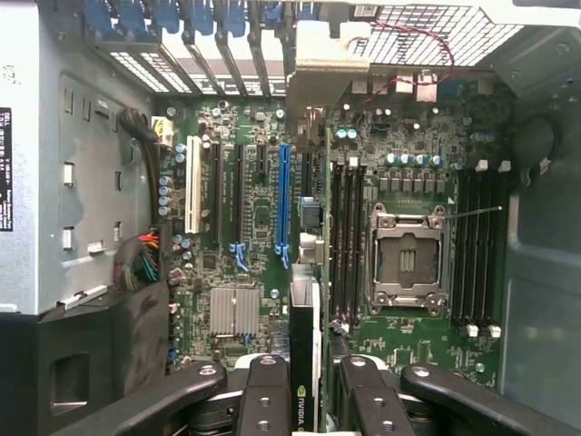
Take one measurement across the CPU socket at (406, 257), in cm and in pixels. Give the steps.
Physical size ≈ 8.4 cm
Edges: (406, 214), (406, 306)
Size in the image = 306 - 214 = 92 px
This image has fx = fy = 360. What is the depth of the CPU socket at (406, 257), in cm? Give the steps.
Distance = focal length * physical size / size in the image = 360 * 8.4 / 92 = 32.9 cm
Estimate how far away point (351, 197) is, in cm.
32.6
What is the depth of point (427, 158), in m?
0.324
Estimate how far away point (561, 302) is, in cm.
26.0
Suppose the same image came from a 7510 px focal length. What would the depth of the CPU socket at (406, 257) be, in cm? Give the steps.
Distance = focal length * physical size / size in the image = 7510 * 8.4 / 92 = 685.7 cm
